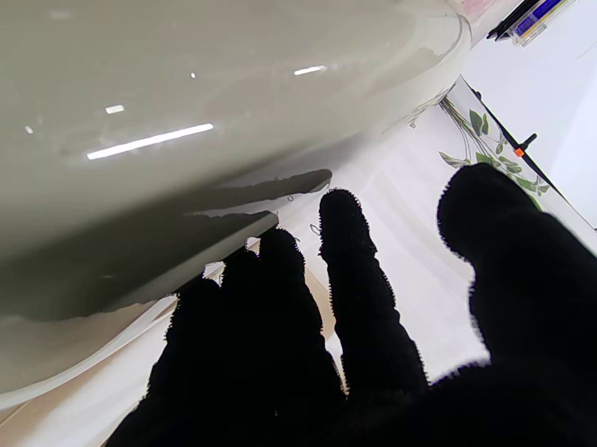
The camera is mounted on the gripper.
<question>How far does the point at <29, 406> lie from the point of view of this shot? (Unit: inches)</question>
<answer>About 12.5 in.</answer>
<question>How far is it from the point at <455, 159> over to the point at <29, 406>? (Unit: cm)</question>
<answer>Somewhere around 103.1 cm.</answer>
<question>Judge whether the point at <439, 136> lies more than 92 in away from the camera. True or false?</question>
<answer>False</answer>
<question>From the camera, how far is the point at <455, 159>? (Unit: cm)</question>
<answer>97.7 cm, roughly.</answer>
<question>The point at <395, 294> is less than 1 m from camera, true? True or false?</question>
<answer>True</answer>
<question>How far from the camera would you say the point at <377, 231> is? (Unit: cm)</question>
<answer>I'd estimate 67.4 cm.</answer>
